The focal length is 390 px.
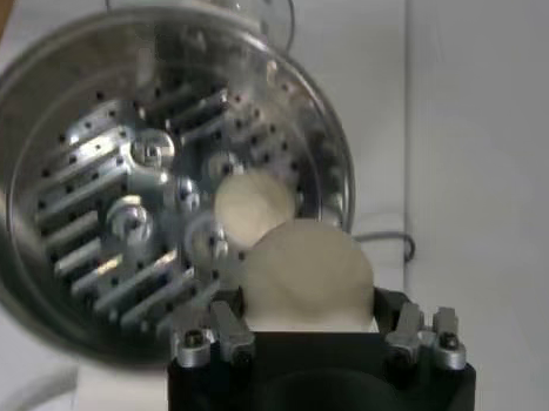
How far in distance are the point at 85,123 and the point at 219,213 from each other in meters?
0.153

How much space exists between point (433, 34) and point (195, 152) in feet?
1.791

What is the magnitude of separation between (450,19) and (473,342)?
0.578 metres

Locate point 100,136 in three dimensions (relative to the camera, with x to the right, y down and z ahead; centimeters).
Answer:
(-16.2, -6.4, 36.5)

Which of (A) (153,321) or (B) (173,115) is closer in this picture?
(A) (153,321)

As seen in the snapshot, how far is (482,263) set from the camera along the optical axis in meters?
0.591

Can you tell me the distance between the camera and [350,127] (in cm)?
60.7

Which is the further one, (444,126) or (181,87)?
(444,126)

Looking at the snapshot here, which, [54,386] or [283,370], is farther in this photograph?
[54,386]

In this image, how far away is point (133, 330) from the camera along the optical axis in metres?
0.327

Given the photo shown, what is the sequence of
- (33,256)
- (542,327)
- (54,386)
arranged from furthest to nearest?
(542,327) → (54,386) → (33,256)

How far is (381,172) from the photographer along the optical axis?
60.0cm

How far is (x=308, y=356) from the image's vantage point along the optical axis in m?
0.151

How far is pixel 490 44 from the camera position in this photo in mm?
718

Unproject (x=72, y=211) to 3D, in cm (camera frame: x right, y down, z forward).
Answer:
(-17.7, 0.6, 34.4)

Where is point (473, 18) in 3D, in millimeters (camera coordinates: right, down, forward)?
(385, -363, 725)

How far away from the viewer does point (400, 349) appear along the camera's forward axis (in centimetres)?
14.7

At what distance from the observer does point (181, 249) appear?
355 millimetres

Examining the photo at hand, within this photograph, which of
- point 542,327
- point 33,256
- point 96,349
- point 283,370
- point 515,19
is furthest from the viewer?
point 515,19

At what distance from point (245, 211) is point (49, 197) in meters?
0.171

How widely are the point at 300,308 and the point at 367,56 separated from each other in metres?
0.556

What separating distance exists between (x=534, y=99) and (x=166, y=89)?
2.256ft

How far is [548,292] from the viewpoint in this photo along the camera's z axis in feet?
1.975
